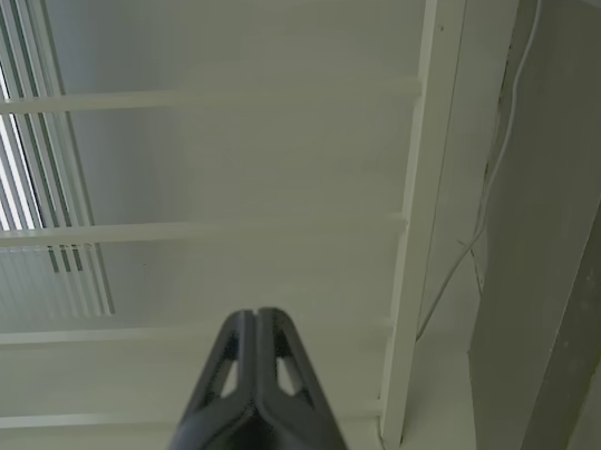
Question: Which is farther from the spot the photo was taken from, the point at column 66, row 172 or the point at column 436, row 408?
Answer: The point at column 436, row 408.

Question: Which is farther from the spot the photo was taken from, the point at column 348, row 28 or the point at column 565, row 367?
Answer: The point at column 348, row 28.

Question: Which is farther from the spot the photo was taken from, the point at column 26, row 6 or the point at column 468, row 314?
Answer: The point at column 468, row 314.

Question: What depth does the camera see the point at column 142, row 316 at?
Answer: 106.7 cm.

